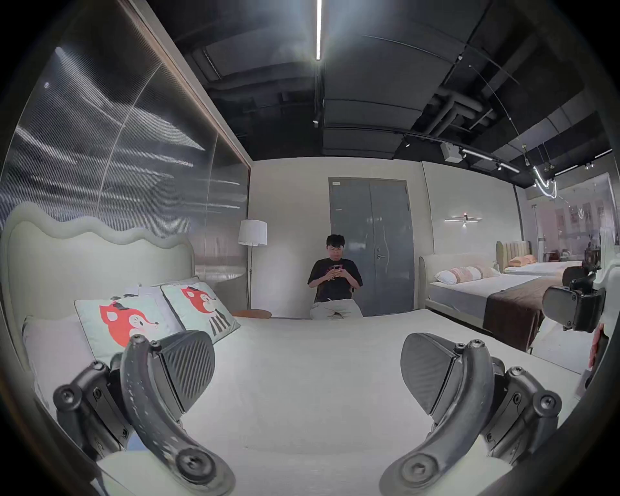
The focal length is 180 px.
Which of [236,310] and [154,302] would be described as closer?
[154,302]

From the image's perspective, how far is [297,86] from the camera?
2.045 metres

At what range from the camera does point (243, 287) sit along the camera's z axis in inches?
105.86

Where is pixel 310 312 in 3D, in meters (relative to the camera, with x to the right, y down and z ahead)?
(0.004, 0.587, 1.613)

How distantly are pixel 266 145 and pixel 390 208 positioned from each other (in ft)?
8.588

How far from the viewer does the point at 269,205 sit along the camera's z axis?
3038mm

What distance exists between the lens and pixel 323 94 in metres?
1.659

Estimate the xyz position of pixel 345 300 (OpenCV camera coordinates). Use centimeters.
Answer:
(32.6, 49.0, 163.2)

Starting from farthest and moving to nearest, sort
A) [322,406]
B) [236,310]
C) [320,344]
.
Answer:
1. [236,310]
2. [320,344]
3. [322,406]

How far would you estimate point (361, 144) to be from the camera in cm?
270.2

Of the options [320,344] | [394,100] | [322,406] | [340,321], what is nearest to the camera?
[322,406]

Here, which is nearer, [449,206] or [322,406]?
[322,406]

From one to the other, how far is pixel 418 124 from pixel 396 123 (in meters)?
1.557

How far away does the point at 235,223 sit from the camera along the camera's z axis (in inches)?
100.64

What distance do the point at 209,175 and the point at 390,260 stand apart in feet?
9.694

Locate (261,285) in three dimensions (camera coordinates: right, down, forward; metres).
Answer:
(-0.802, 0.614, 2.899)

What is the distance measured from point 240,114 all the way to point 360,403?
13.929ft

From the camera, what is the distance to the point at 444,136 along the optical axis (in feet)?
9.572

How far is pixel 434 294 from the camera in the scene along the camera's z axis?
2.415m

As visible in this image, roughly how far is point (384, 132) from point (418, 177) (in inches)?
49.35

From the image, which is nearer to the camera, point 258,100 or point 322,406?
point 322,406

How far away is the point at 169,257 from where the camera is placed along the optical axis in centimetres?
110.3

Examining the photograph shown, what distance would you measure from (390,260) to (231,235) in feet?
8.345
